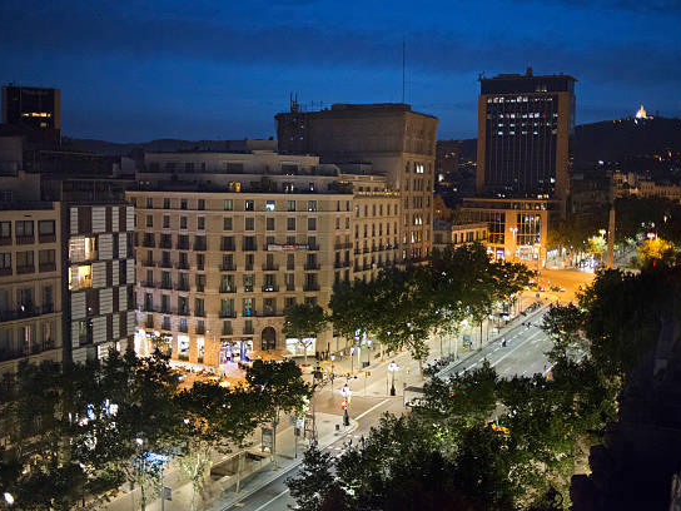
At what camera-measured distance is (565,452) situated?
4402 cm

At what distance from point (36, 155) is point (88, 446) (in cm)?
4275

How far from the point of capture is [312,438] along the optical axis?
6174 cm

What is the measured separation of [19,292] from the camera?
5946 cm

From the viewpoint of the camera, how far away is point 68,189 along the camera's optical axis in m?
64.9

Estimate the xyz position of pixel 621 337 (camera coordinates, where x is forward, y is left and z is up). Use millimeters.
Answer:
(59240, -21891, -6388)

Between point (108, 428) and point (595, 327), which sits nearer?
point (108, 428)

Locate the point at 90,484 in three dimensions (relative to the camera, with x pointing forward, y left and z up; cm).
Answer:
(4185, 1381, -1263)

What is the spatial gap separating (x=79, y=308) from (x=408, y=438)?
34.0 meters

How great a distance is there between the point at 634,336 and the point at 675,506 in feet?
125

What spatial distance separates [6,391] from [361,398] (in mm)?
34932

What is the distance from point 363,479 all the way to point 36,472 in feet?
56.5

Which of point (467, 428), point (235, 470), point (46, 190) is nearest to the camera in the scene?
point (467, 428)

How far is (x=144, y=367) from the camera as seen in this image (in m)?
56.5

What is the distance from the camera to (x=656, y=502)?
3240 centimetres

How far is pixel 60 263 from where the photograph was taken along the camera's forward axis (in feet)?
205

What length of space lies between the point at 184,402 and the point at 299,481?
13.4m

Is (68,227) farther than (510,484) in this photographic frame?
Yes

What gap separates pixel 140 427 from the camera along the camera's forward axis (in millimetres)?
46638

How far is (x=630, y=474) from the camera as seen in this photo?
33805mm

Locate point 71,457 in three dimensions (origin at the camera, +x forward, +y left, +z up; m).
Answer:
(44.52, 15.80, -11.89)

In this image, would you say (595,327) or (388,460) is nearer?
(388,460)

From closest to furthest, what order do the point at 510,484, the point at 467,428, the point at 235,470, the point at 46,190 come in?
1. the point at 510,484
2. the point at 467,428
3. the point at 235,470
4. the point at 46,190
